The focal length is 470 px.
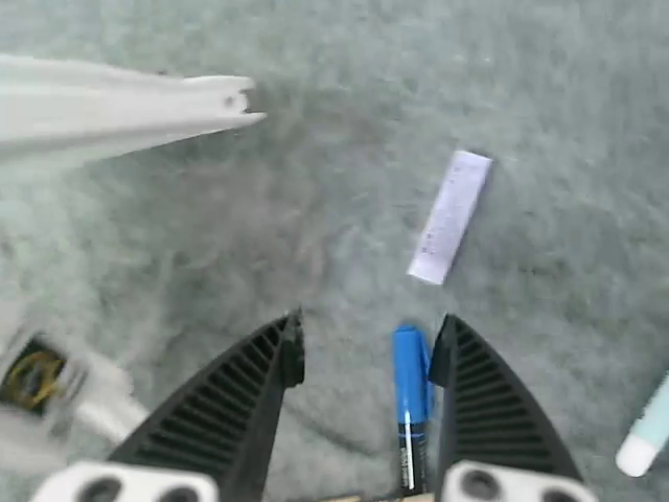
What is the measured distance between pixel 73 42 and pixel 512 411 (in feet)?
0.998

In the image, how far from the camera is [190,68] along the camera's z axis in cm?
25.6

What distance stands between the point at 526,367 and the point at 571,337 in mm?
23

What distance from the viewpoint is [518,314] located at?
207 mm

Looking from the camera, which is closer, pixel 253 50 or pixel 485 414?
pixel 485 414

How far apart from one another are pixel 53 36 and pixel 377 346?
0.261 metres

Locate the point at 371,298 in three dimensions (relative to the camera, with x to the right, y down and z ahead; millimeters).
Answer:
(13, 22, 218)

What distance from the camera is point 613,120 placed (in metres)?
0.213

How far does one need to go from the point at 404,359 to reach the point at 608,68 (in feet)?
0.533

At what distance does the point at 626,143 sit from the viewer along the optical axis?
0.210m

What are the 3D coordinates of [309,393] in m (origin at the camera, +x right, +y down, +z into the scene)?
(-0.016, 0.065, 0.217)

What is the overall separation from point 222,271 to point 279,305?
0.034 metres

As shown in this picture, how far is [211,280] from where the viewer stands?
0.765ft

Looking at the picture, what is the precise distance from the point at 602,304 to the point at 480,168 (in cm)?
7.9

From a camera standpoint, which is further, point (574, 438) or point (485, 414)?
point (574, 438)

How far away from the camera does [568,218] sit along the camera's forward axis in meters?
0.209

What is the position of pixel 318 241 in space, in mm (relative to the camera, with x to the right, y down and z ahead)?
(-12, -5, 227)

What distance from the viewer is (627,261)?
0.202 meters

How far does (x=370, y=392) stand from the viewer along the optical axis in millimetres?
213

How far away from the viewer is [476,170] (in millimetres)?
217
